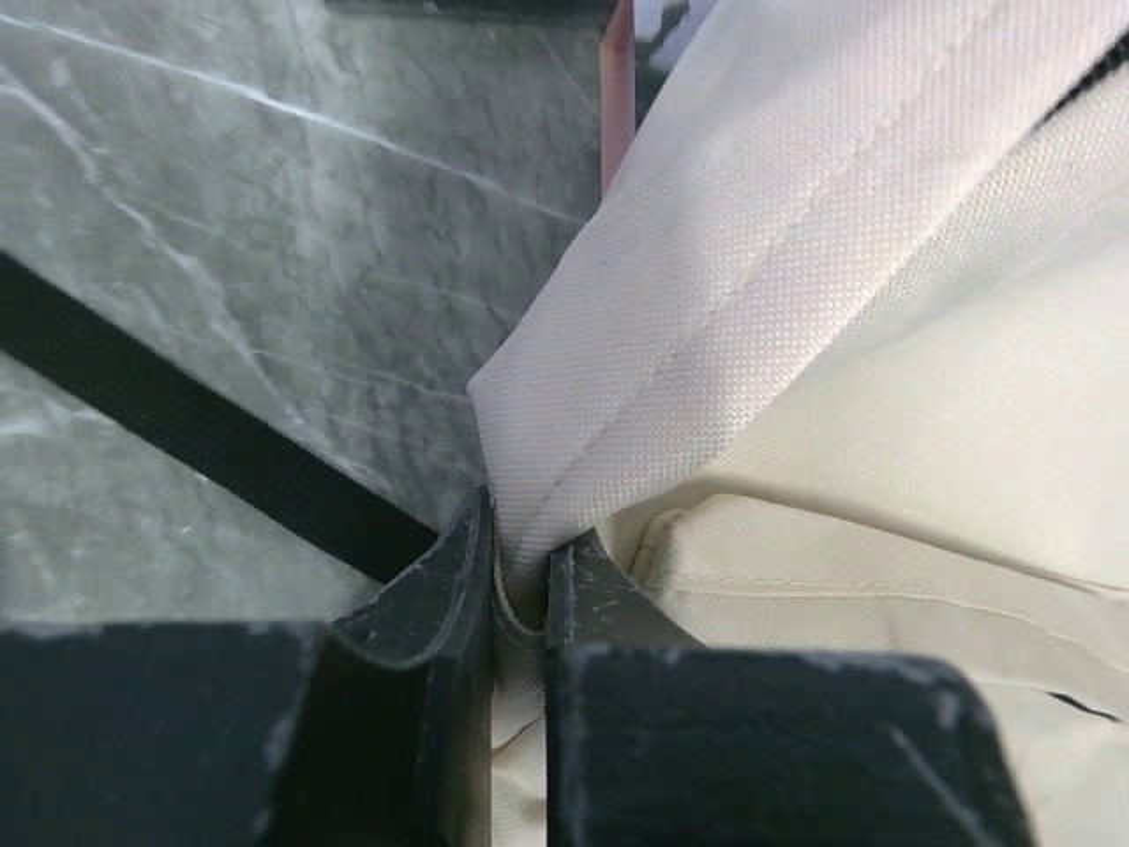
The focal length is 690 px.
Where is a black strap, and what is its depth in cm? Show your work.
Pixel: (179, 442)
Opposite edges: (176, 459), (218, 394)
Apparent size = √((218 − 176)² + (459 − 394)²) = 77 px
True size ≈ 2.6 cm
Depth = focal length × true size / apparent size = 690 × 2.6 / 77 = 23.3 cm
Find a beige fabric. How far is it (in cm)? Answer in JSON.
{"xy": [583, 424], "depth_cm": 11.0}
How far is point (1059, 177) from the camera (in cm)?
9.8
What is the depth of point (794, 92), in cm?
9.9
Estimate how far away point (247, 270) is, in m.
0.227
